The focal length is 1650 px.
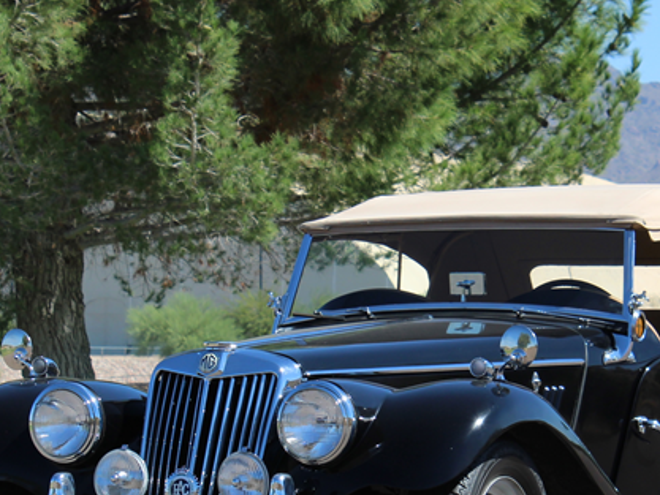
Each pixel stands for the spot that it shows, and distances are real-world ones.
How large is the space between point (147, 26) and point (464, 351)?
1215 cm

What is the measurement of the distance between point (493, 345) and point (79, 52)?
37.2 feet

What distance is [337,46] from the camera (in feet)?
58.0

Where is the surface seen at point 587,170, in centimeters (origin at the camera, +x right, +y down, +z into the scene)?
(330, -100, 2096)

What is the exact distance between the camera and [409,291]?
25.2 feet

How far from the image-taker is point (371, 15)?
17.7 metres

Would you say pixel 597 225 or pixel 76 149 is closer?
pixel 597 225

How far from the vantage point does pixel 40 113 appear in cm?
1688

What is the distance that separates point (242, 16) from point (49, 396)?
11.6 m

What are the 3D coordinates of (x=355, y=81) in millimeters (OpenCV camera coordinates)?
(282, -1828, 18179)

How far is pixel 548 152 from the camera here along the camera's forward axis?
1975 cm

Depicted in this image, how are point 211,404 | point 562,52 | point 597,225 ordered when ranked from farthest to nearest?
point 562,52 → point 597,225 → point 211,404

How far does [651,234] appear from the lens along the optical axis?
760cm

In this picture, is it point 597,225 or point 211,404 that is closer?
point 211,404

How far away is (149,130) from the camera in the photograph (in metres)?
17.6

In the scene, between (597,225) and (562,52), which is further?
(562,52)

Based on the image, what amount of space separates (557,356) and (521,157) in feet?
43.7

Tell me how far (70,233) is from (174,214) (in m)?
1.46

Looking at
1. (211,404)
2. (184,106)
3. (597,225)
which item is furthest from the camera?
(184,106)

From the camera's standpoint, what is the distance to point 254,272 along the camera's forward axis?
21513mm

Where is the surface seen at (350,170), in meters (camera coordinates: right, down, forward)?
(0.23, -0.85, 18.18)

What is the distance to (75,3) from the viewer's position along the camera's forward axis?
17014mm

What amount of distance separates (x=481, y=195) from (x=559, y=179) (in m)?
12.2
